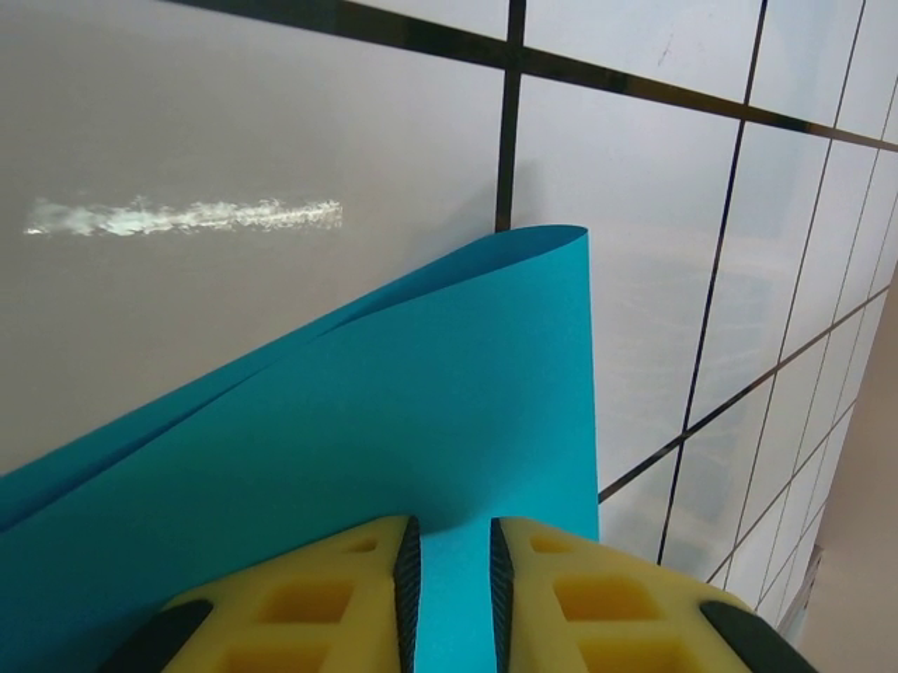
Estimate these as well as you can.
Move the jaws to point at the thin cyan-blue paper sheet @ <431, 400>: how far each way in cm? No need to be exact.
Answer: Left by 0 centimeters and up by 3 centimeters.
